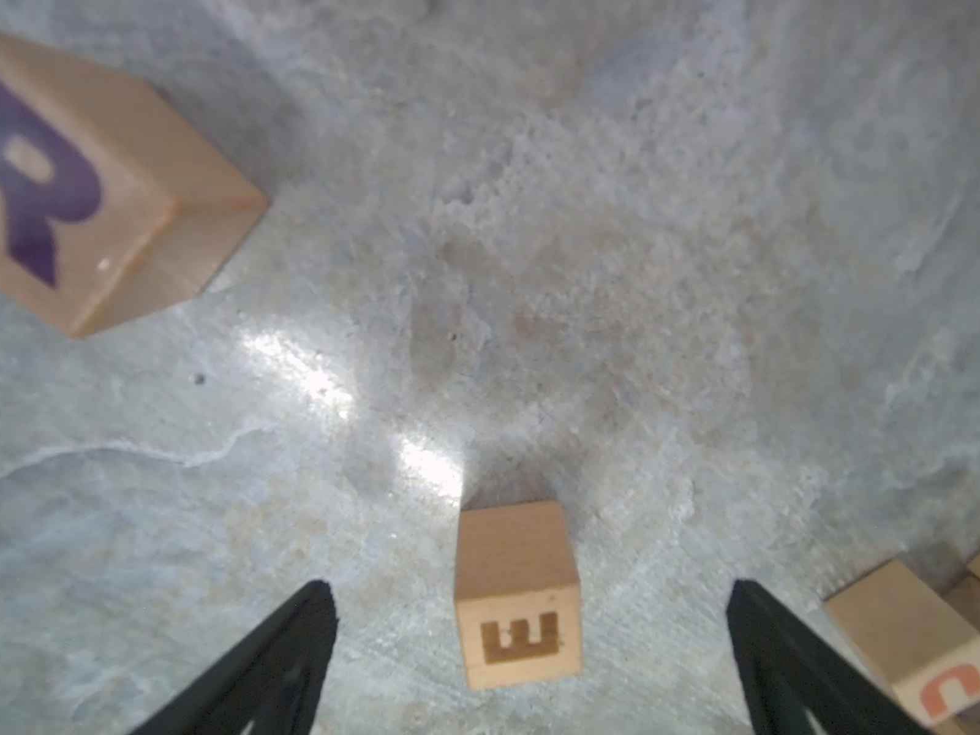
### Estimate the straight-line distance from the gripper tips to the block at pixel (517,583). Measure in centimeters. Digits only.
0.7

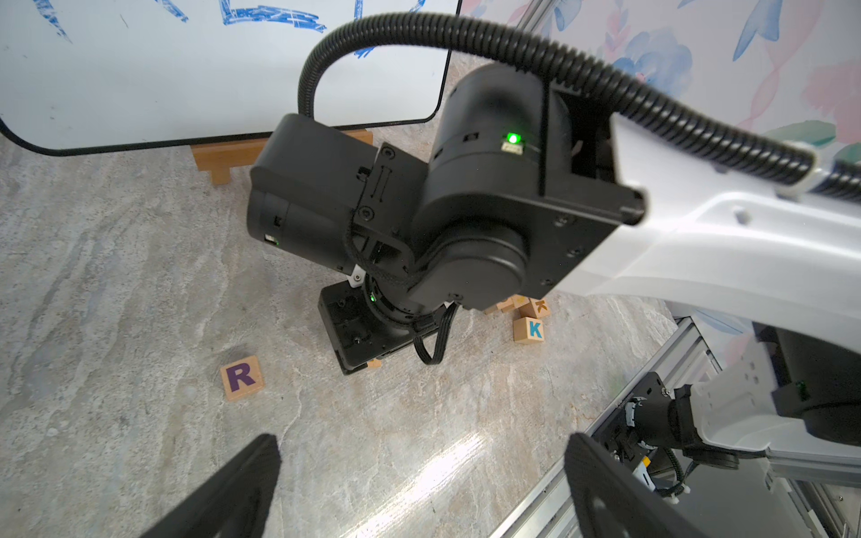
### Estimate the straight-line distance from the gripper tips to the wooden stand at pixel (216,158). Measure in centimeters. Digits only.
32.9

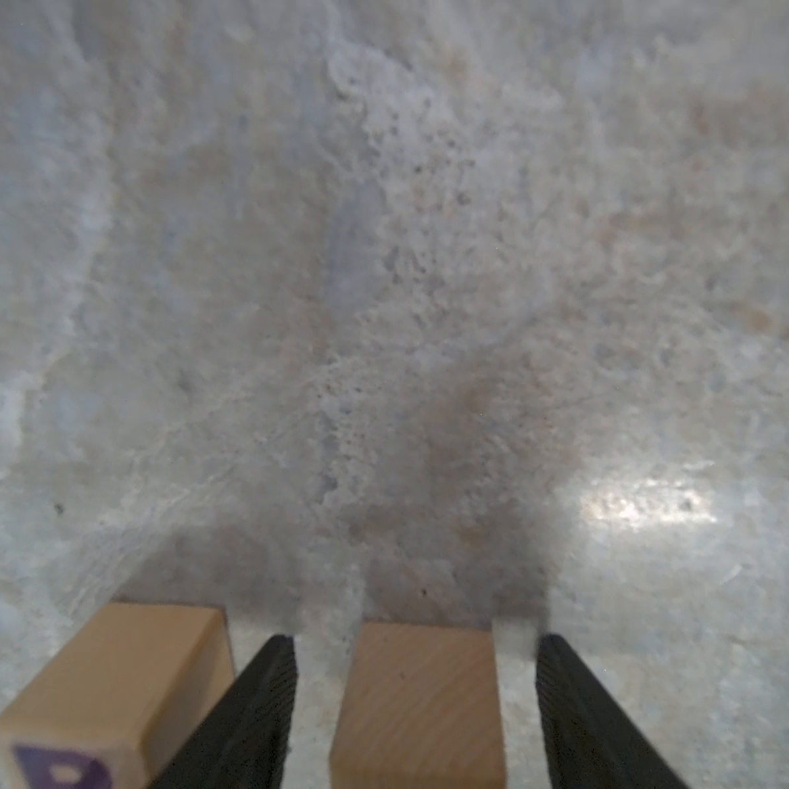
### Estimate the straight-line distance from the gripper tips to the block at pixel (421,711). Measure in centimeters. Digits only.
1.5

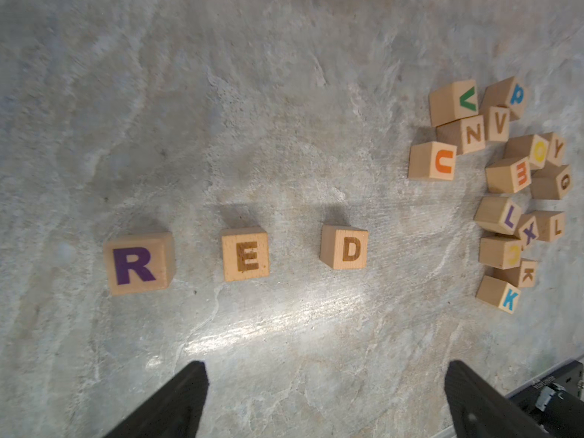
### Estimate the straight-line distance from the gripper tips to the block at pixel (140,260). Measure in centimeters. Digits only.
12.6

